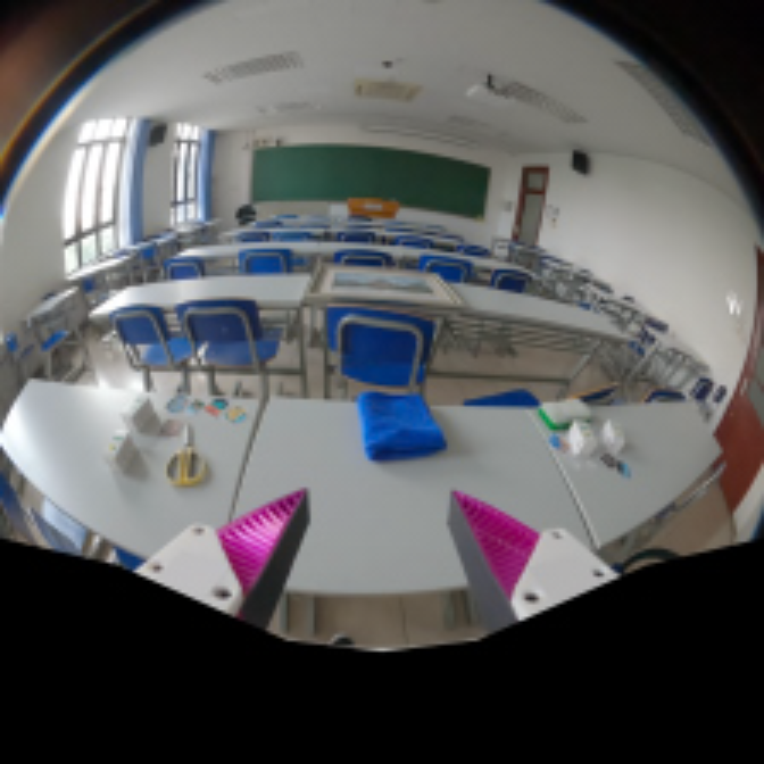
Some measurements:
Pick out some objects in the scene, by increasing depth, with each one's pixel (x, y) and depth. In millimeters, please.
1. yellow scissors: [185, 468]; 419 mm
2. folded blue cloth: [393, 428]; 529 mm
3. blue chair: [141, 329]; 986 mm
4. blue chair: [387, 349]; 1087 mm
5. blue chair: [223, 335]; 1097 mm
6. framed picture: [332, 281]; 1262 mm
7. blue chair: [523, 397]; 1302 mm
8. blue chair: [185, 267]; 1641 mm
9. blue chair: [349, 257]; 1790 mm
10. blue chair: [250, 260]; 1818 mm
11. blue chair: [455, 271]; 2003 mm
12. blue chair: [516, 281]; 2054 mm
13. blue curtain: [206, 165]; 4279 mm
14. orange wooden podium: [356, 206]; 4964 mm
15. green chalkboard: [410, 179]; 5611 mm

